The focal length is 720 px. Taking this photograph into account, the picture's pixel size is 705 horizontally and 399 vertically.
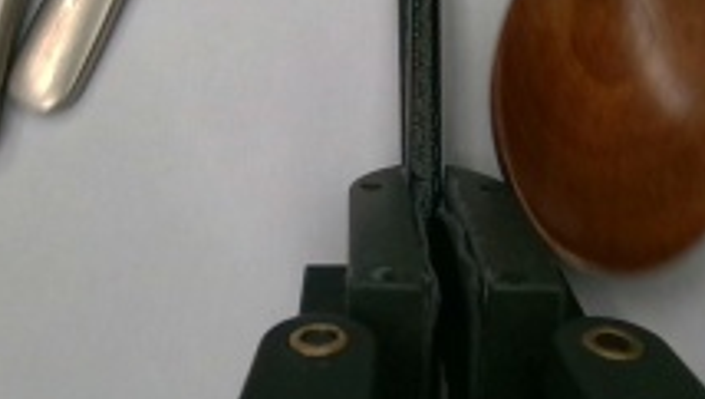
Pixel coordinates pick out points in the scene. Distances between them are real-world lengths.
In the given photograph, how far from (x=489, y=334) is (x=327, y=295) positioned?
0.019 metres

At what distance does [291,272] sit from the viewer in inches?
4.38

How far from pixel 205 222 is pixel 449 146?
0.041 meters

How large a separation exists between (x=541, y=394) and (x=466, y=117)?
0.043 metres

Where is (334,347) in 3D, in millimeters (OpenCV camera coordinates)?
(-2, 14, 67)

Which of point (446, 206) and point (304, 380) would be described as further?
point (446, 206)

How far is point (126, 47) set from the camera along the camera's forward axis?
0.400 ft

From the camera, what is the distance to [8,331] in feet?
0.373

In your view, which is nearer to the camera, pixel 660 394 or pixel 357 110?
pixel 660 394

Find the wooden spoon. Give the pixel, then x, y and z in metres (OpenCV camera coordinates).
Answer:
[640, 51], at (0.040, -0.020, 0.097)

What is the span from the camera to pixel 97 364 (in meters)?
0.111

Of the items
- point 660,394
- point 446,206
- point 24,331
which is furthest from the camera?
point 24,331

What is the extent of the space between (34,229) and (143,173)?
2.0 cm

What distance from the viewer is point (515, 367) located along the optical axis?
71 millimetres

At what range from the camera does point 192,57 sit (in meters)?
0.121

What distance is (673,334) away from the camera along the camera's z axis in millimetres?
105

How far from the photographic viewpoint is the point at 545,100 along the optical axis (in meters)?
0.099

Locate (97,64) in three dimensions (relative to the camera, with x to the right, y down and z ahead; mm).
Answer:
(-44, -23, 122)
